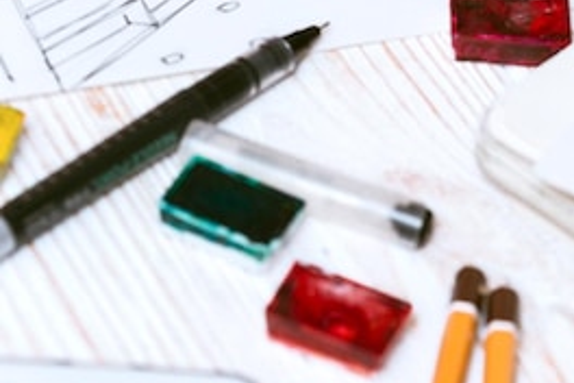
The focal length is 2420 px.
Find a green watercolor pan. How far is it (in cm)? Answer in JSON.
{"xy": [229, 207], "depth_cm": 43.8}
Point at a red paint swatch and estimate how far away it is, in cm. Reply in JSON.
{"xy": [335, 316], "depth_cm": 42.5}
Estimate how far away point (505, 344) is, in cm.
42.4
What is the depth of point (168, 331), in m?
0.424
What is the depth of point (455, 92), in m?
0.474
